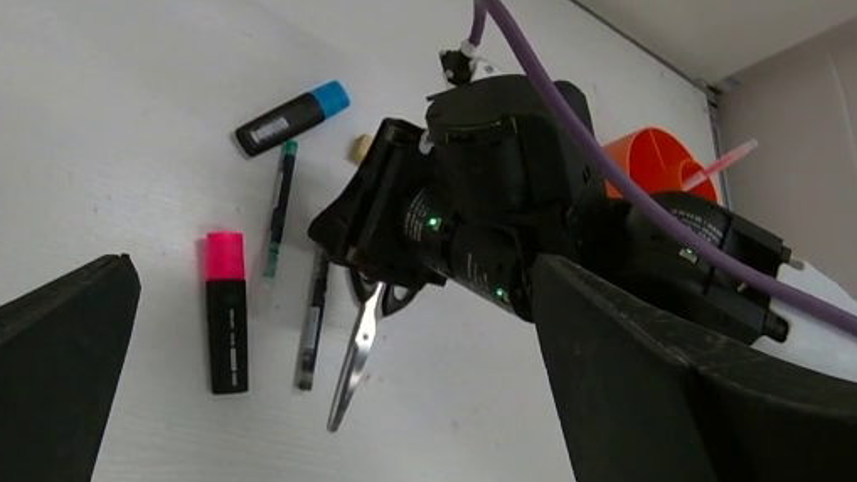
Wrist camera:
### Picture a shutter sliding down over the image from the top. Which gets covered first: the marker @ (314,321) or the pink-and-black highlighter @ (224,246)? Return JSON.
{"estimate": "the pink-and-black highlighter"}

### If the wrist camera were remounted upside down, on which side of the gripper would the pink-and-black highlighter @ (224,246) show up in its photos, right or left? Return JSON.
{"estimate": "right"}

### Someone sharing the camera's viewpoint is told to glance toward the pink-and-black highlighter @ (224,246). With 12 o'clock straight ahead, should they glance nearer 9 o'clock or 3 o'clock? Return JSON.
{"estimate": "9 o'clock"}

